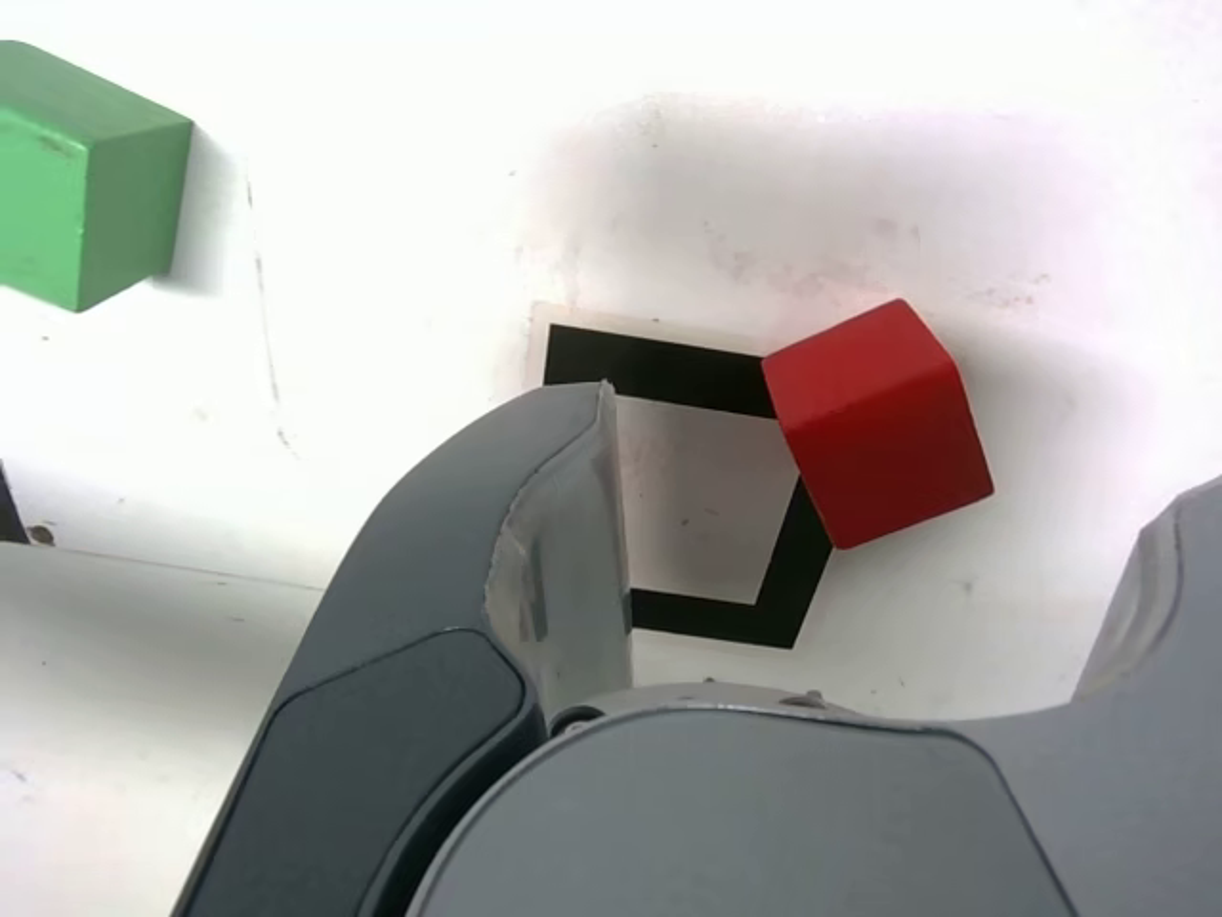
From this photo, how wide is the small solid red cube at column 867, row 392? Answer in cm. Roughly is fine. Say it as you would aloud.
=> Four centimetres
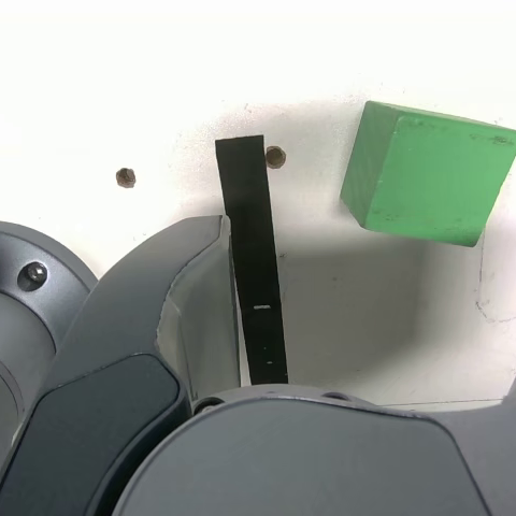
From this photo, how wide is the green cube at column 427, row 172? Answer in cm. Roughly is fine. Say it as you would aloud.
=> Five centimetres
